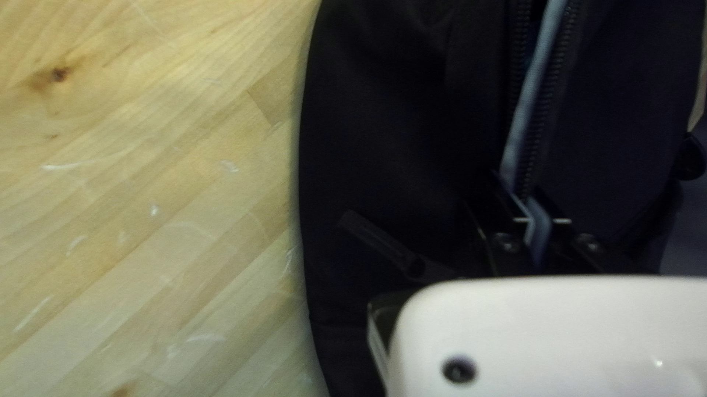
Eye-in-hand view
Prompt: Work out how far point (673, 282) is from the camera's viewpoint. (Unit: inches) Tell me briefly.
Response: Approximately 3.5 inches.

Prompt: Tell me: point (151, 165) or point (20, 96), which is nearer the camera? Answer in a sentence.
Response: Point (20, 96) sits closer.

Prompt: From the camera, how far is point (386, 125) (inches)? Tell me briefly.
Response: Depth: 8.0 inches.

